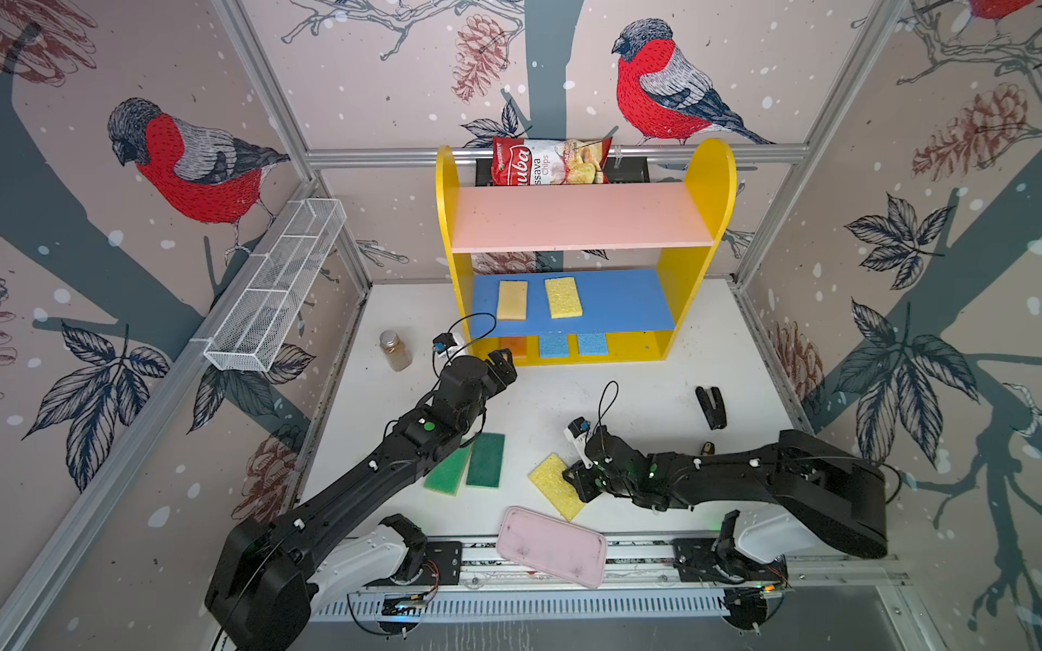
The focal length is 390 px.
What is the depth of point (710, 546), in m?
0.759
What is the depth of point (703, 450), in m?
0.874
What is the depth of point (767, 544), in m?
0.579
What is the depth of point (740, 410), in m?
0.948
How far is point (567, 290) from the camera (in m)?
0.998
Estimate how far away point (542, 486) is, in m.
0.827
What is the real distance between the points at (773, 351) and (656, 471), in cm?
68.6
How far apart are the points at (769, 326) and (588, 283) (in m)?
0.566
